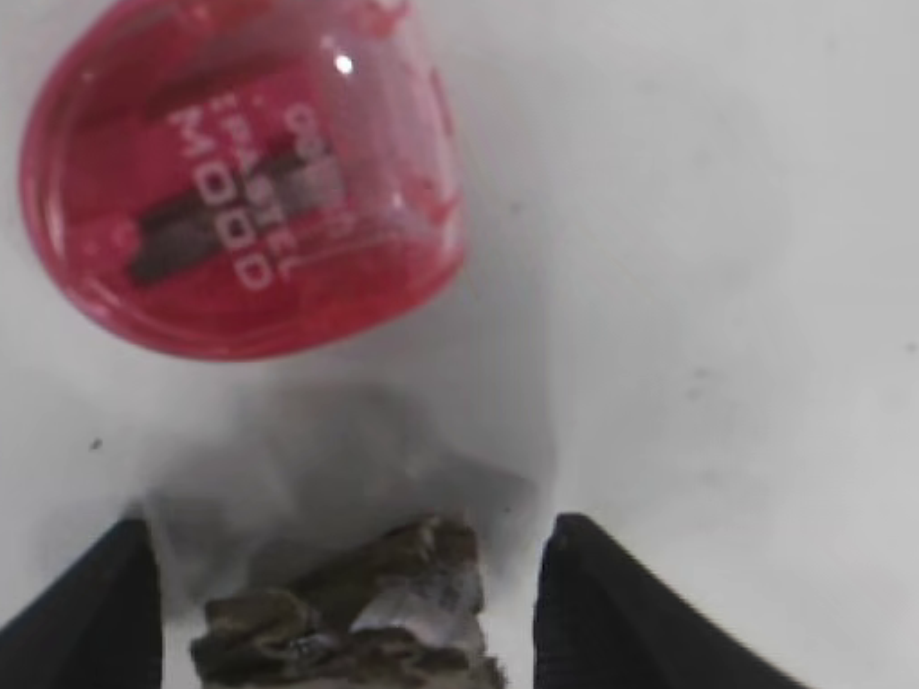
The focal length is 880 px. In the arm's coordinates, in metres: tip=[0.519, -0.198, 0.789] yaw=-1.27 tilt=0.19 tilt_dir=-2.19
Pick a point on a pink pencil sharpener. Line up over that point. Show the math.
Pink pencil sharpener: at (245, 204)
Spot straight below the gripper: (342, 542)
Offset right in the image ≈ -0.011 m
Offset up in the image ≈ 0.054 m
Image right, in the arm's axes = (cos(yaw), sin(yaw)) = (cos(-1.27), sin(-1.27)) = (0.296, -0.955)
Image up, in the arm's axes = (-sin(yaw), cos(yaw)) = (0.955, 0.296)
Move = offset right × image right + offset up × image up = -0.011 × (0.296, -0.955) + 0.054 × (0.955, 0.296) = (0.048, 0.026) m
New position = tip + move = (0.519, -0.198) + (0.048, 0.026) = (0.567, -0.172) m
Distance to move = √(0.048² + 0.026²) = 0.055 m
Already lined up (within 0.02 m)? 0.055 ≥ 0.02, so no
